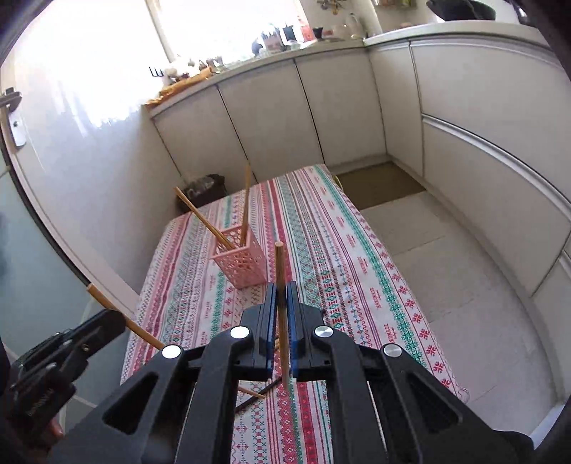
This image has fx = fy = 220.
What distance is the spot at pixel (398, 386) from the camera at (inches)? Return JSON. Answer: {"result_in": 1.9}
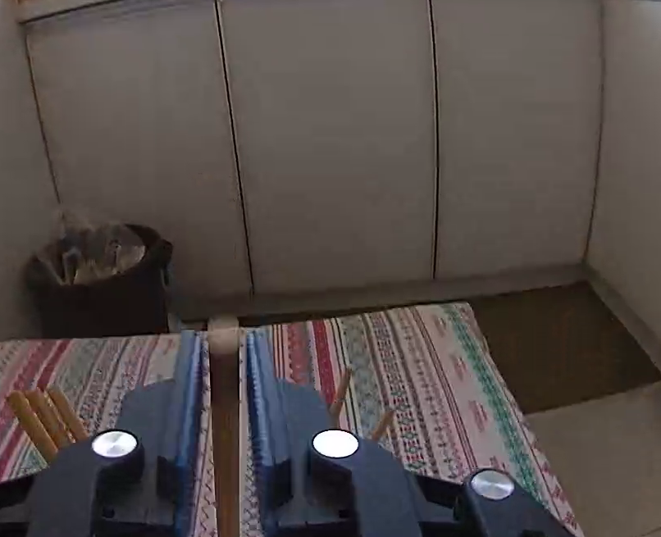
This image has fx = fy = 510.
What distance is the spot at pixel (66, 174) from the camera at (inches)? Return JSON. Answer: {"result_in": 37.0}
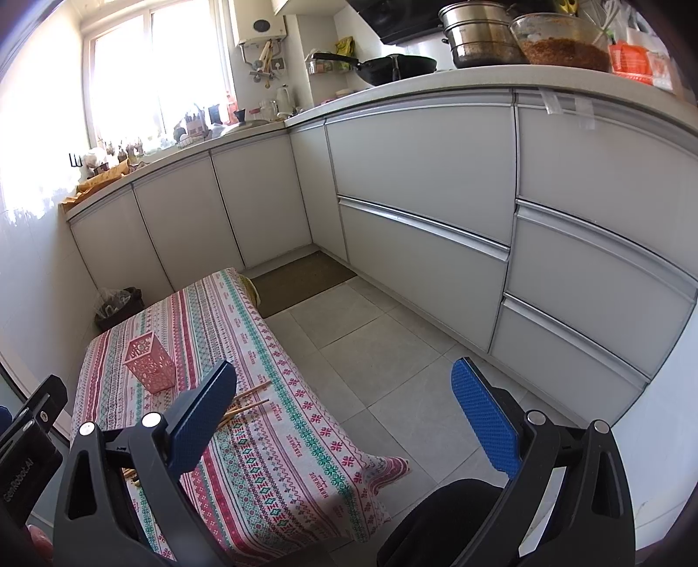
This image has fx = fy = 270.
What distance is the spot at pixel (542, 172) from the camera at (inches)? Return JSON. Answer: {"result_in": 13.8}
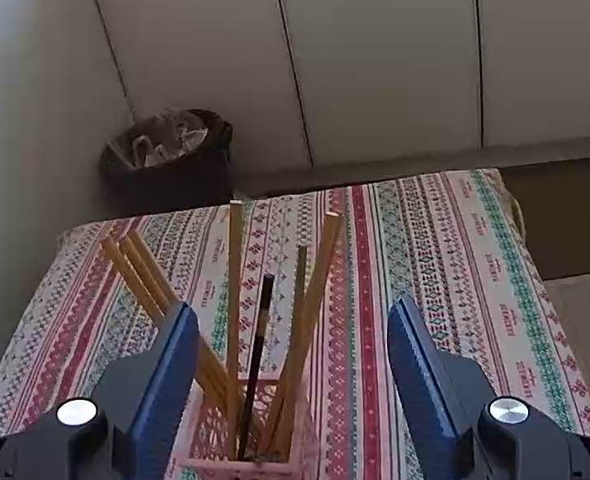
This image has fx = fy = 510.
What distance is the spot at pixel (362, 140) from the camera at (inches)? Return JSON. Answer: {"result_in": 44.9}
